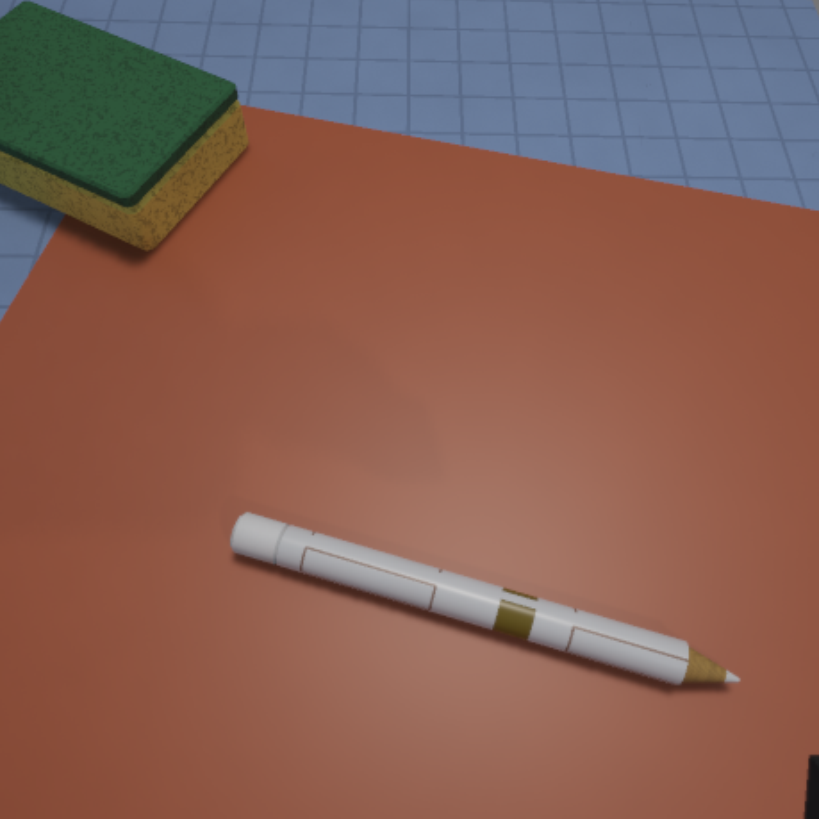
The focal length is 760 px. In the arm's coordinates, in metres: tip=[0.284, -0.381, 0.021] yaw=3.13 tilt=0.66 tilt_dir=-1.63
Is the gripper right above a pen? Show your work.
Pen: at (475, 602)
Spot straight below the gripper: (376, 811)
Error right in the picture ≈ 0.022 m
Error up in the picture ≈ 0.045 m
Picture right, in the arm's axes = (cos(yaw), sin(yaw)) = (cos(3.13), sin(3.13)) = (-1.000, 0.012)
Picture up, in the arm's axes = (-sin(yaw), cos(yaw)) = (-0.012, -1.000)
Move = error right × picture right + error up × picture up = 0.022 × (-1.000, 0.012) + 0.045 × (-0.012, -1.000) = (-0.023, -0.045) m
New position = tip + move = (0.284, -0.381) + (-0.023, -0.045) = (0.261, -0.426) m
Length of the move = √((-0.023)² + (-0.045)²) = 0.051 m
Lined up (within 0.02 m)? 0.051 ≥ 0.02, so no
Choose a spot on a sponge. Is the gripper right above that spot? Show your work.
Sponge: at (82, 122)
Spot straight below the gripper: (376, 811)
Error right in the picture ≈ -0.100 m
Error up in the picture ≈ 0.192 m
Picture right, in the arm's axes = (cos(yaw), sin(yaw)) = (cos(3.13), sin(3.13)) = (-1.000, 0.012)
Picture up, in the arm's axes = (-sin(yaw), cos(yaw)) = (-0.012, -1.000)
Move = error right × picture right + error up × picture up = -0.100 × (-1.000, 0.012) + 0.192 × (-0.012, -1.000) = (0.098, -0.193) m
New position = tip + move = (0.284, -0.381) + (0.098, -0.193) = (0.382, -0.574) m
Length of the move = √(0.098² + (-0.193)²) = 0.216 m
Lined up (within 0.02 m)? 0.216 ≥ 0.02, so no
